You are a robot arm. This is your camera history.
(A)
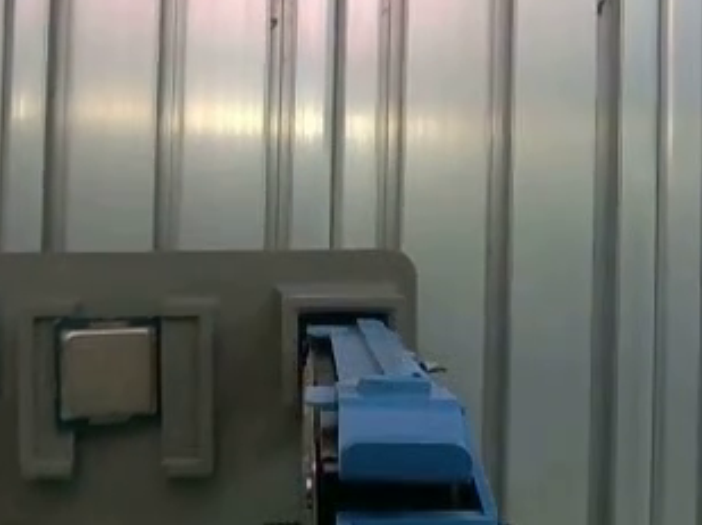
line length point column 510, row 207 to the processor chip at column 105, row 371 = 15.4 centimeters
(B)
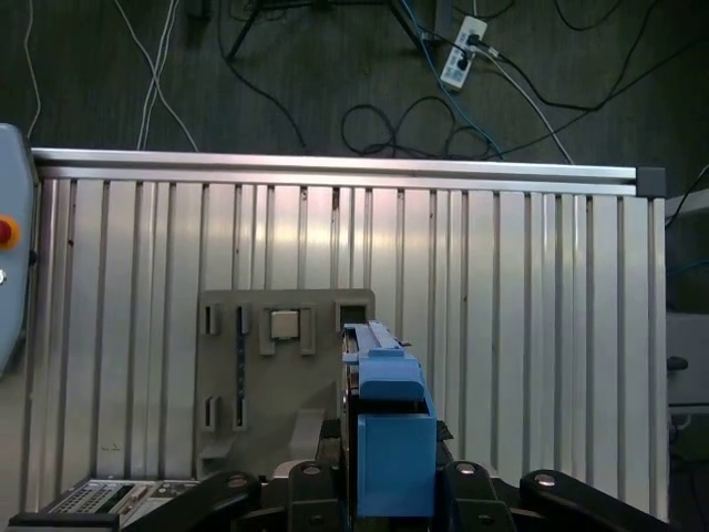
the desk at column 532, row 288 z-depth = 54.3 centimeters
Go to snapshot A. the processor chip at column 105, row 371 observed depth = 30.4 centimeters
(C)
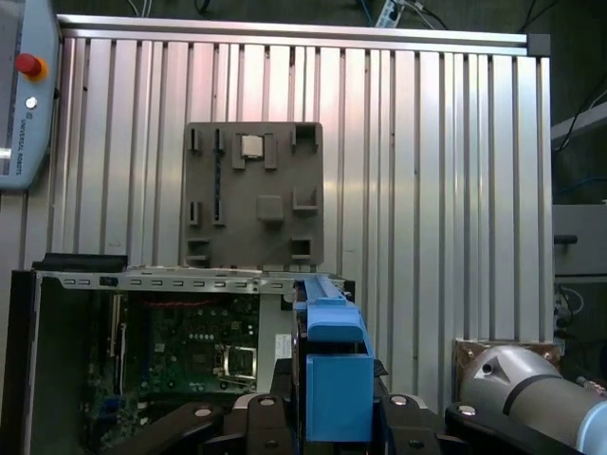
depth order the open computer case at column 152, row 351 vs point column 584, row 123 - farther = point column 584, row 123
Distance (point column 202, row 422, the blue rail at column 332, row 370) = 4.1 centimeters
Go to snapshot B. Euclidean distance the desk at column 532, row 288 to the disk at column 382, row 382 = 47.8 centimeters
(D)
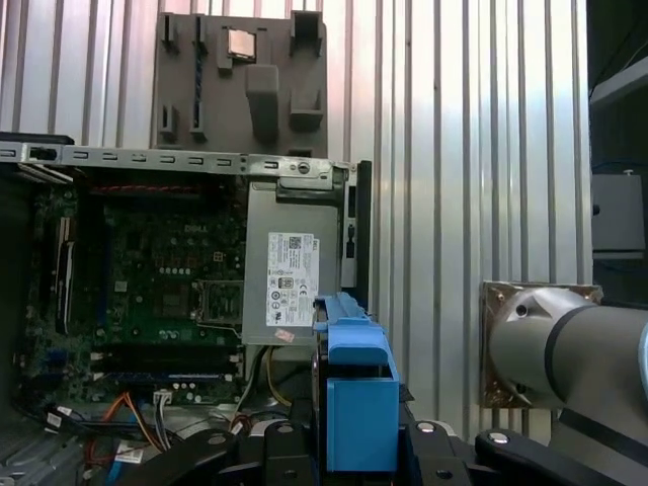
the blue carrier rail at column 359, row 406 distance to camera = 11.3 centimeters
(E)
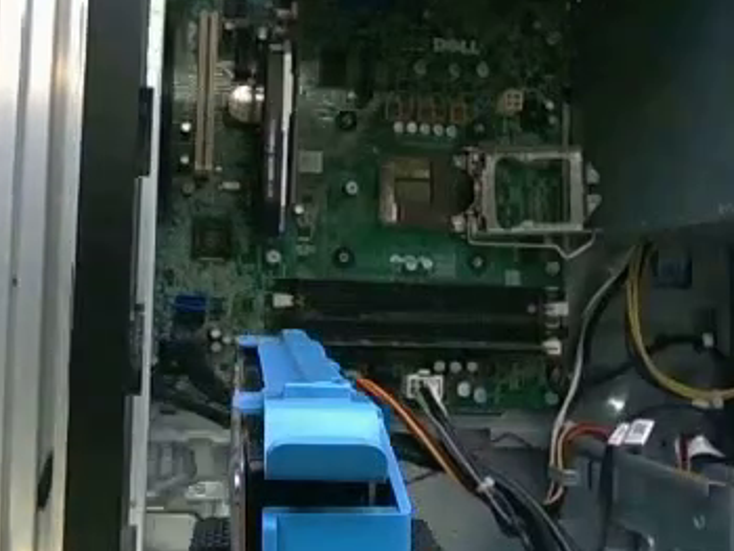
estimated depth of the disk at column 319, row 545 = 11.4 centimeters
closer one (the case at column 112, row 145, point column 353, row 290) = the case at column 112, row 145
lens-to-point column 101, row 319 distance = 27.4 centimeters
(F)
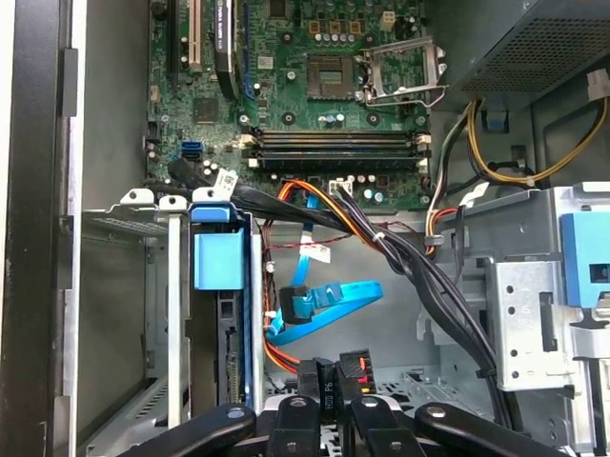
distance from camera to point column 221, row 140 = 32.3 centimeters
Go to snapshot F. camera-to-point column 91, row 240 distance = 22.5 centimeters
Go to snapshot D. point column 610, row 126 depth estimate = 149.0 centimeters
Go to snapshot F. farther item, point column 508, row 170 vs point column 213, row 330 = point column 508, row 170
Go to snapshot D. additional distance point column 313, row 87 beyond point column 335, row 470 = 39.3 centimeters
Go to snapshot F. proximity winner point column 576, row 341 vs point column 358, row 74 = point column 576, row 341
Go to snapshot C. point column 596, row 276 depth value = 105.4 centimeters
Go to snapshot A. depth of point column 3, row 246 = 31.8 centimeters
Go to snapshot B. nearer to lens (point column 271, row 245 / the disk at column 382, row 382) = the disk at column 382, row 382
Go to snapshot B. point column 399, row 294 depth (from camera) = 54.0 centimeters
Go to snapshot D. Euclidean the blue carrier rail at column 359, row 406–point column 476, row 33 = 57.9 centimeters
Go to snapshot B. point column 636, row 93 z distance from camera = 144.0 centimeters
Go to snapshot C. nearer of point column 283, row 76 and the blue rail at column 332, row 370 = the blue rail at column 332, row 370
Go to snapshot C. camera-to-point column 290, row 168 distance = 57.1 centimeters
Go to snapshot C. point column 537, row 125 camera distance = 59.8 centimeters
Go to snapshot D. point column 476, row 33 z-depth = 54.1 centimeters
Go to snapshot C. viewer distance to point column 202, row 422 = 10.2 centimeters
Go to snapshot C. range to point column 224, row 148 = 56.2 centimeters
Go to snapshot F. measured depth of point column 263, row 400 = 18.6 centimeters
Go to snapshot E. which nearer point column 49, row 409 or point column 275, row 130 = point column 275, row 130
